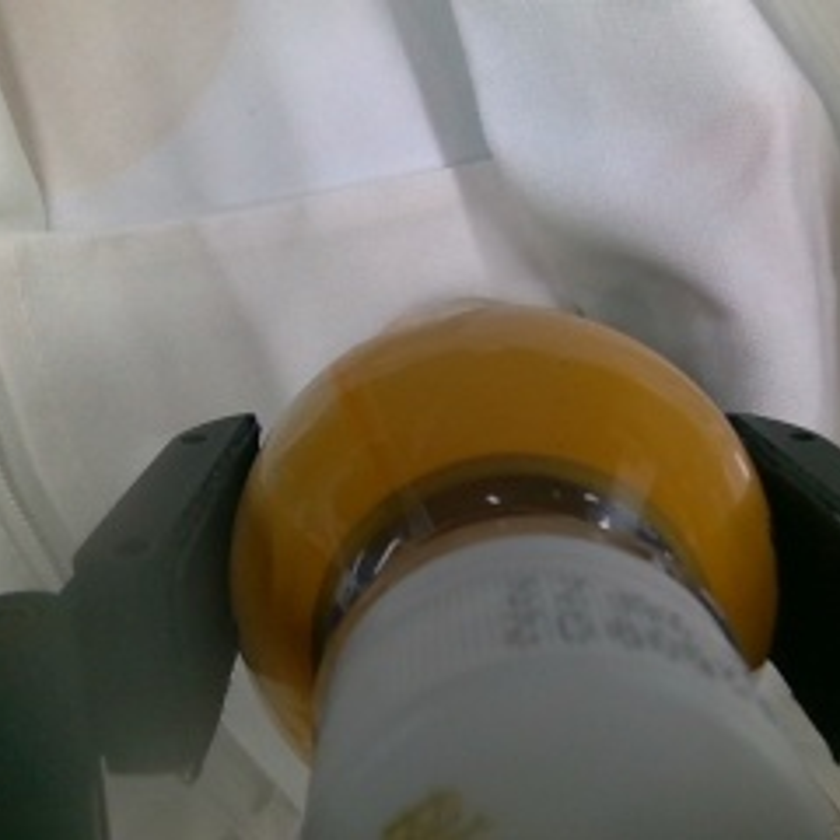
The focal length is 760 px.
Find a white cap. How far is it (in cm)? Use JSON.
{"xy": [540, 708], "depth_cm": 5.2}
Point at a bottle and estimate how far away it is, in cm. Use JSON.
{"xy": [505, 568], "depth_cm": 6.4}
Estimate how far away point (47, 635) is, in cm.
6.6
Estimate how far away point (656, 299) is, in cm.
14.6
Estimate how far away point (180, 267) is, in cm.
20.0
